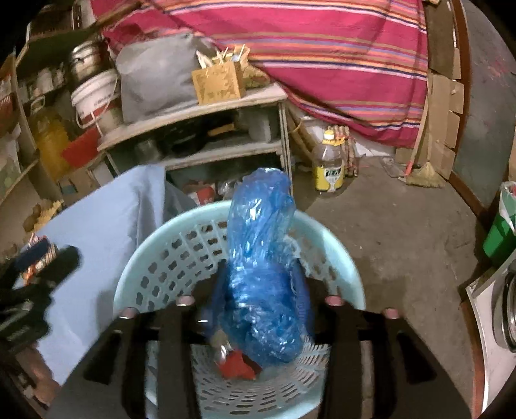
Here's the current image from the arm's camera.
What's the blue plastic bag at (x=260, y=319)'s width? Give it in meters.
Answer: 0.042 meters
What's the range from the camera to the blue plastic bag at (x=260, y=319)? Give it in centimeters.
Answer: 8.5 centimeters
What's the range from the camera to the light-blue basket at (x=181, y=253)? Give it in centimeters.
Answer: 25.6 centimeters
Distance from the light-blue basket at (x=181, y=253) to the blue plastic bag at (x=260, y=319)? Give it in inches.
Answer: 8.0 inches
